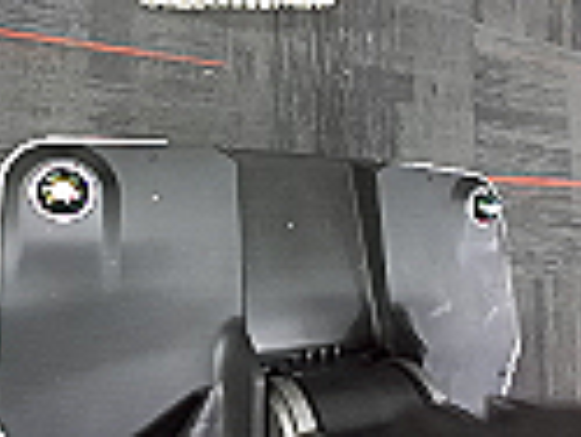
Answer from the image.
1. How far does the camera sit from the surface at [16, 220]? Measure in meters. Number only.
0.365
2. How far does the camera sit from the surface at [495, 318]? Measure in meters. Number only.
0.613
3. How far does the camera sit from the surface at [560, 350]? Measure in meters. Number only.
1.134
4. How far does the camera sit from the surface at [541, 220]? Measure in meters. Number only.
1.123
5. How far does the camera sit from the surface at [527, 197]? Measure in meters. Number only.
1.102
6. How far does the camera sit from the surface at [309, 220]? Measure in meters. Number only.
0.542
